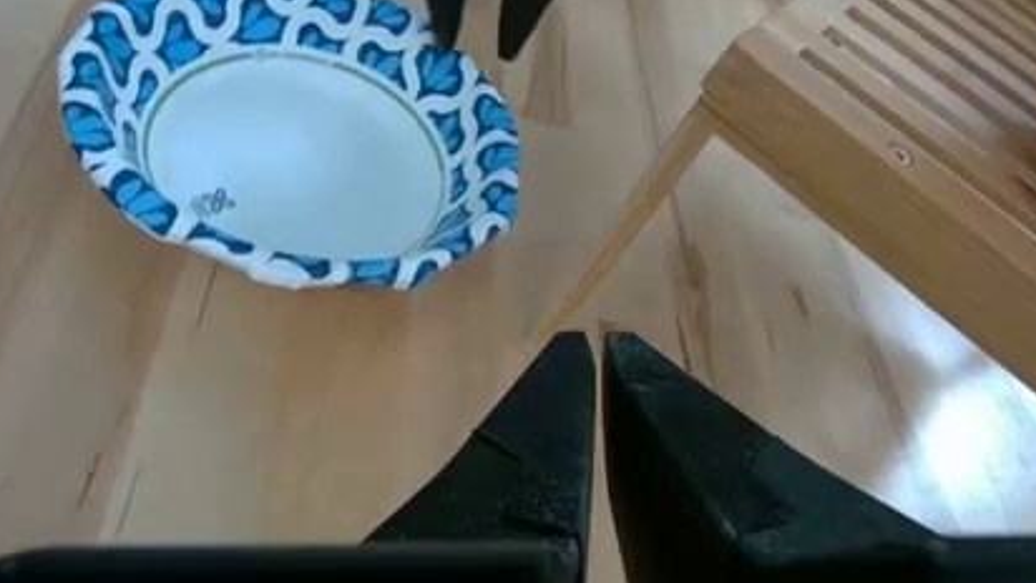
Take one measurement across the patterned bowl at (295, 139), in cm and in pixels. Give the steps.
Real size ≈ 16.2 cm
Edge pixels: (66, 125), (514, 125)
Size in pixels = 514 - 66 = 448 px
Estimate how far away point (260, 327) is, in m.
0.301
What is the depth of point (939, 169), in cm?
22.7
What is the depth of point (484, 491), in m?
0.065
